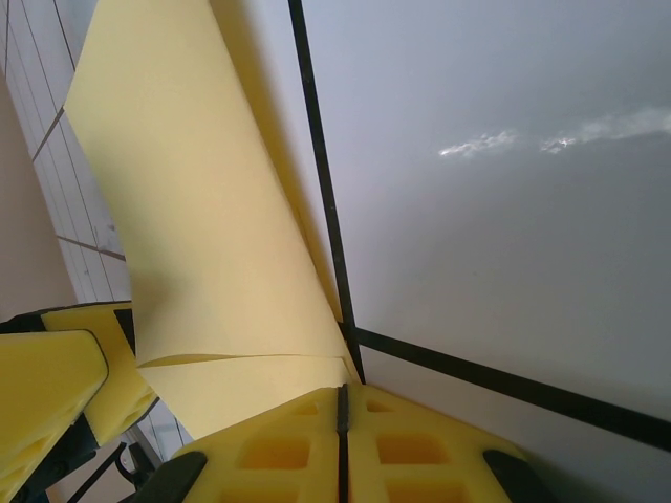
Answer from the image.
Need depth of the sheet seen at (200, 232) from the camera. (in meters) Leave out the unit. 0.120
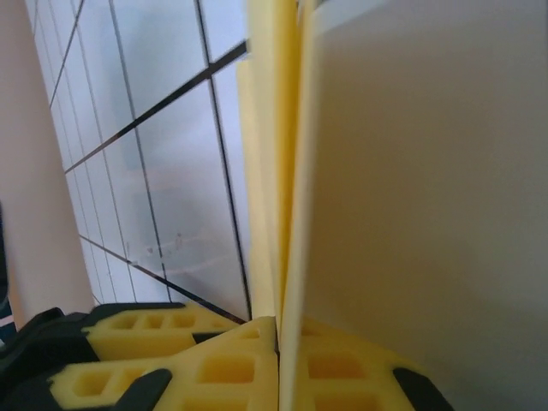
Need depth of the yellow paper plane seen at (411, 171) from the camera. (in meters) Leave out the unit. 0.068
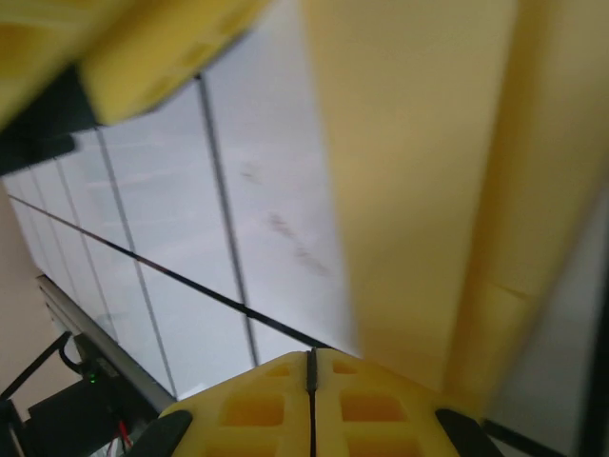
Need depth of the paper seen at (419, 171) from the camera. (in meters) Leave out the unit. 0.071
